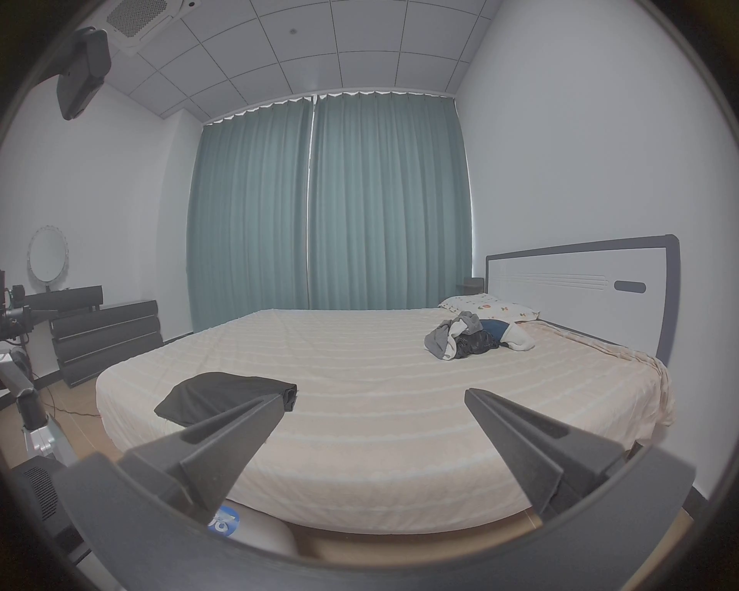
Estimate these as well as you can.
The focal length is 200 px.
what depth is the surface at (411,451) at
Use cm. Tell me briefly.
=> Measured from the camera, the surface at (411,451) is 28.8cm away.
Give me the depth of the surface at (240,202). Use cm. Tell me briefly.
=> Looking through the camera, the surface at (240,202) is about 184.8cm away.
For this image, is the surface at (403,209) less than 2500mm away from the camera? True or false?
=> True.
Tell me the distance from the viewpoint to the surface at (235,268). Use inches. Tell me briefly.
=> Relative to the camera, the surface at (235,268) sits at a depth of 76.1in.
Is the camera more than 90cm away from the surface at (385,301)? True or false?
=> True.
